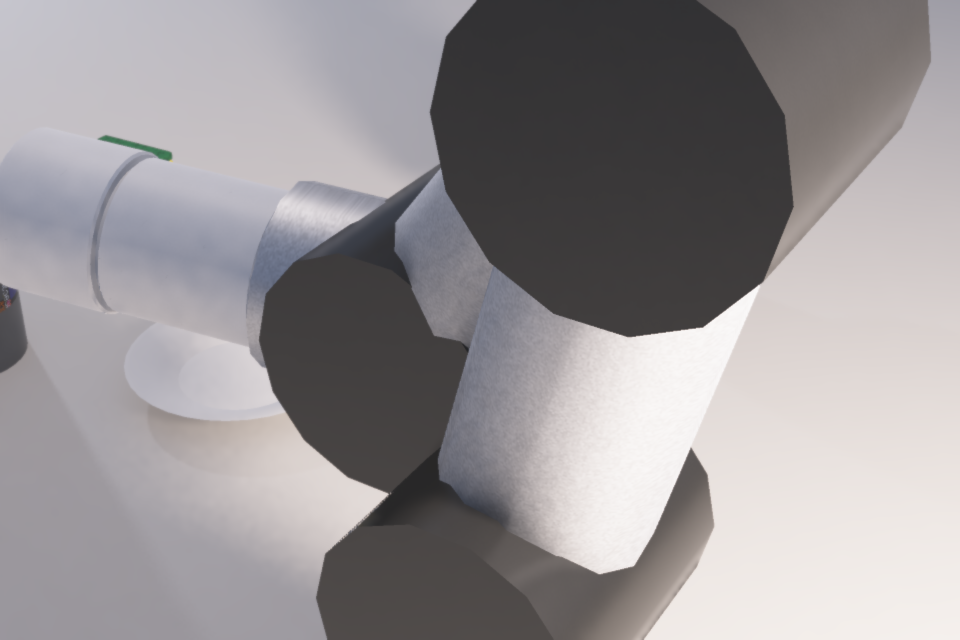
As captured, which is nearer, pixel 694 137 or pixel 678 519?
pixel 694 137

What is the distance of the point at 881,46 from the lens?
402 millimetres

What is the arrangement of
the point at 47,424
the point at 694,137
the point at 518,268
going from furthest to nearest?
1. the point at 47,424
2. the point at 518,268
3. the point at 694,137

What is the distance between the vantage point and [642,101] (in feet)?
1.203

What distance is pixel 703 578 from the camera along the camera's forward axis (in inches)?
30.22

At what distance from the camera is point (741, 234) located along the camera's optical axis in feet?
1.210

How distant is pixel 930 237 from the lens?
109.1 centimetres

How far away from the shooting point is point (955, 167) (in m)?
1.194

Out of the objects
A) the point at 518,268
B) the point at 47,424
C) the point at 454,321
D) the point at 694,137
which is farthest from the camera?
the point at 47,424

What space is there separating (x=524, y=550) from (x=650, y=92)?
177mm

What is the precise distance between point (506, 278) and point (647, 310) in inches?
2.64

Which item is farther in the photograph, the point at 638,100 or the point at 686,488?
the point at 686,488

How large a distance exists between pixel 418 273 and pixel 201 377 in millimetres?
431

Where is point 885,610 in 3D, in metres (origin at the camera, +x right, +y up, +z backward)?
(0.204, -0.146, -0.748)

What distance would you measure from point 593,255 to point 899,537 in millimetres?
465

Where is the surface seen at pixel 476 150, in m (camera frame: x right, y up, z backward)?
(-0.001, 0.046, -0.400)

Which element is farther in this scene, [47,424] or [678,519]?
[47,424]

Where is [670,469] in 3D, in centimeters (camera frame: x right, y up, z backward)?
(6.1, -4.8, -47.8)

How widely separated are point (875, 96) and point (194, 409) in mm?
559

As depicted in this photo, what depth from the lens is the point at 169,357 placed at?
929 millimetres

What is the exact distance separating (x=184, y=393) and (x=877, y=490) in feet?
1.348

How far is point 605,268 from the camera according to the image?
395 mm

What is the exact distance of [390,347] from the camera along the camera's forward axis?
1.787 ft
